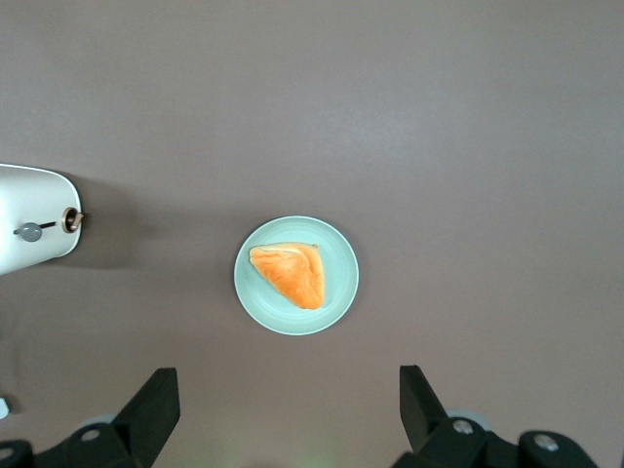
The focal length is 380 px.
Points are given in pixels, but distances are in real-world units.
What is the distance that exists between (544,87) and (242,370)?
682mm

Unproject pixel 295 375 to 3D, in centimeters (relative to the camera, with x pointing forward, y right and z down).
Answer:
(65.8, -3.6, 24.8)

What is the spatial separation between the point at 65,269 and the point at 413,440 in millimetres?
661

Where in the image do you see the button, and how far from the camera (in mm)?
[28,230], 454 mm

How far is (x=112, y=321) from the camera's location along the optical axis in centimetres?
62.8

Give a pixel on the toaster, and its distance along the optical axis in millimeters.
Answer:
(34, 201), 488 millimeters

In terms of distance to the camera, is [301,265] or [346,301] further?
[346,301]

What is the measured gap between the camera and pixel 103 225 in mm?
600

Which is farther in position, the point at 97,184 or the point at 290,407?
the point at 290,407

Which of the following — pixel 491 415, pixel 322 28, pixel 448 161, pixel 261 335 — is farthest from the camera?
pixel 491 415

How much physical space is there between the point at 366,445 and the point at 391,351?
0.190 meters

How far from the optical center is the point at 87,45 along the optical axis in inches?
21.77

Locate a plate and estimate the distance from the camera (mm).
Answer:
[340, 292], 621 mm

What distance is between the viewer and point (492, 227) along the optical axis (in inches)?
24.59

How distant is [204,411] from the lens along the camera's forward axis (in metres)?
0.663

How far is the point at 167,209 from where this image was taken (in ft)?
1.966

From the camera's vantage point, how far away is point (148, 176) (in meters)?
0.589

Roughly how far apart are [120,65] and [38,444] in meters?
0.664

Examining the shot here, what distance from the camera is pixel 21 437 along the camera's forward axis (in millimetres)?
657

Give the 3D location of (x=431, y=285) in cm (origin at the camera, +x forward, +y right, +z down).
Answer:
(63.8, 19.5, 8.6)
